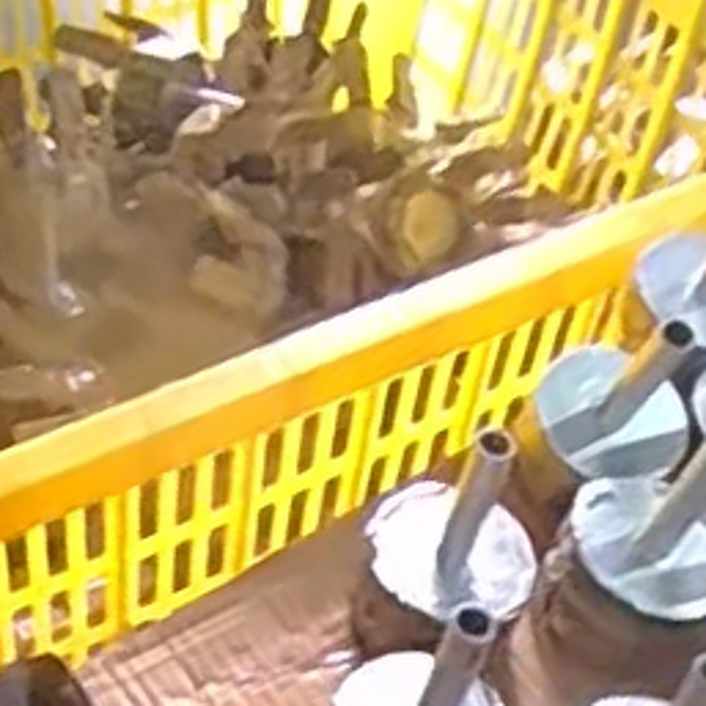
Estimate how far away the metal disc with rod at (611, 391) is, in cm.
60.3
